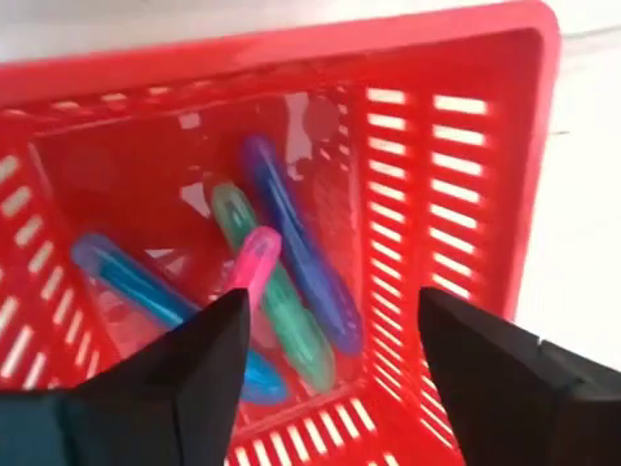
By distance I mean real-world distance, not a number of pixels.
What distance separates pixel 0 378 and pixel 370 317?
0.113m

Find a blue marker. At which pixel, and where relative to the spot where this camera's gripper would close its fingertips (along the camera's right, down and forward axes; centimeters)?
(141, 304), offset (-5.4, 0.0, 0.5)

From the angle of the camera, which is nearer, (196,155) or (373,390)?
(196,155)

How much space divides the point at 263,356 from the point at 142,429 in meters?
0.102

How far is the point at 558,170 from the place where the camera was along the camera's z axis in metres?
0.179

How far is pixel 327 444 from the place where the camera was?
15.9 centimetres

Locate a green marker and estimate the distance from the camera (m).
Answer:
(276, 304), 0.127 m

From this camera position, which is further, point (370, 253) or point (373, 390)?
point (373, 390)

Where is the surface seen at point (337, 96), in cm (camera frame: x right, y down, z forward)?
(0.8, -3.9, 12.0)

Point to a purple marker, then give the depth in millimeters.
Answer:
(296, 240), 127 millimeters

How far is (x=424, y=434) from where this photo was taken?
0.151 m

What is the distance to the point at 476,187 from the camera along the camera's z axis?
0.100 meters

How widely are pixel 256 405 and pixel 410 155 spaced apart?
0.106 meters

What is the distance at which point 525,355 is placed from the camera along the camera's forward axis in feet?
0.228

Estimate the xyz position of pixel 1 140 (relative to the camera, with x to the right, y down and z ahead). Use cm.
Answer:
(-6.4, -1.9, 8.4)

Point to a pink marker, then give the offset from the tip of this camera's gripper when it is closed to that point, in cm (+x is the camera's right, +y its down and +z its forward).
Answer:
(258, 259), offset (-2.2, -1.3, 0.4)

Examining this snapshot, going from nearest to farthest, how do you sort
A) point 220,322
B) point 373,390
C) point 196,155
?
point 220,322 → point 196,155 → point 373,390

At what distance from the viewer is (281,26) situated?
110 millimetres

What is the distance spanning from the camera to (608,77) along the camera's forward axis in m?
0.169

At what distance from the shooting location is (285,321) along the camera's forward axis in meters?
0.130

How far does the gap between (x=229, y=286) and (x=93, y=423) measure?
0.076 meters
